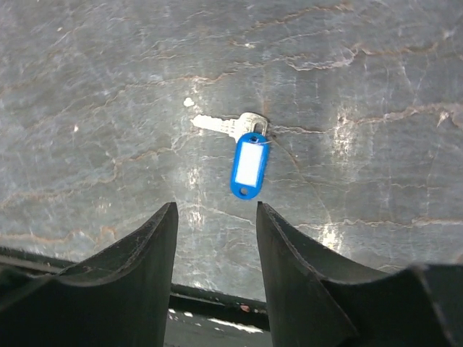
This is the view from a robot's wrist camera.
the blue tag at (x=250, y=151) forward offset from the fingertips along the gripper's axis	6.5cm
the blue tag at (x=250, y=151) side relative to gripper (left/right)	right
